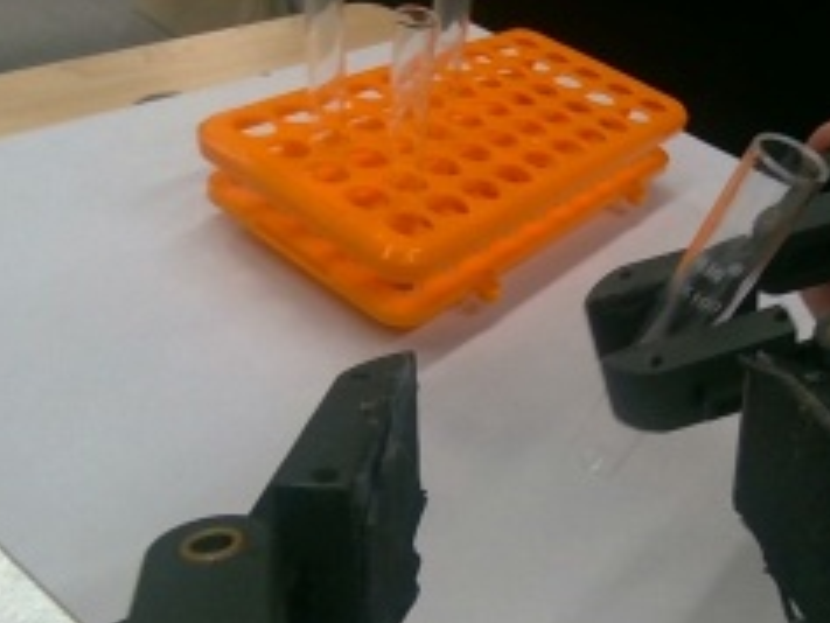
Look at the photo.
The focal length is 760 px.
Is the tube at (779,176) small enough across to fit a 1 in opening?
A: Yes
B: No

A: Yes

